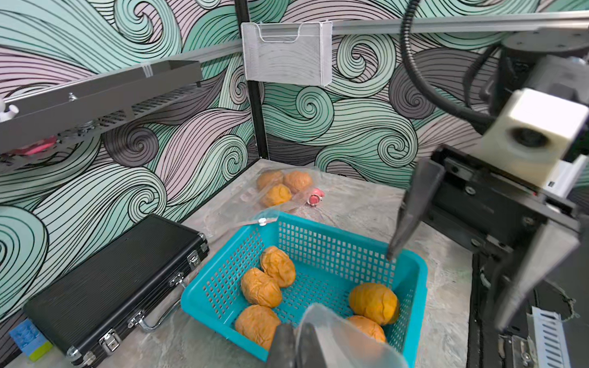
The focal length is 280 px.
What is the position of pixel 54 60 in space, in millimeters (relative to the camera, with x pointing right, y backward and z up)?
(-453, -511, 220)

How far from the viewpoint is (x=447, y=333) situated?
485mm

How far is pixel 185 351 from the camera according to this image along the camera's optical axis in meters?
0.496

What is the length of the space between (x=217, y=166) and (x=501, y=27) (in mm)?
809

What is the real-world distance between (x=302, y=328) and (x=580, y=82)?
184 mm

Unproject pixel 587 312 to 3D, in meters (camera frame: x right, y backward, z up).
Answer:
(0.516, -0.493, -0.210)

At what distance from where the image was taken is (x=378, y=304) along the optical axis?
467 millimetres

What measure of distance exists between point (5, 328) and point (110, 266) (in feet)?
0.635

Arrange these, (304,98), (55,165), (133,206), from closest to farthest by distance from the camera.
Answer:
1. (55,165)
2. (133,206)
3. (304,98)

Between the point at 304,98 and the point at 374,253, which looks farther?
the point at 304,98

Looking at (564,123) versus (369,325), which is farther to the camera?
(369,325)

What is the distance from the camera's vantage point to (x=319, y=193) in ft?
2.591

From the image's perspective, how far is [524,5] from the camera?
0.559 meters

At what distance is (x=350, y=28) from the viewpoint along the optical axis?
0.713 metres

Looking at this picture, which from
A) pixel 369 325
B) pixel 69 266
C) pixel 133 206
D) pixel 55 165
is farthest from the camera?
pixel 133 206

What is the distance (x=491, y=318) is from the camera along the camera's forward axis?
19.6 cm

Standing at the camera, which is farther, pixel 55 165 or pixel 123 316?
pixel 55 165

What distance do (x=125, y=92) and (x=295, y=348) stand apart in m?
0.531

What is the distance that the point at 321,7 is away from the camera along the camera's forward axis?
751 millimetres

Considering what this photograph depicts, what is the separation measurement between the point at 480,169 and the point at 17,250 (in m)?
0.748

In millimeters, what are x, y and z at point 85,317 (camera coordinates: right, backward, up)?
(-373, -493, -222)

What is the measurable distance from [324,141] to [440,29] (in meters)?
0.441

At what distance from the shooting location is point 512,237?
8.52 inches
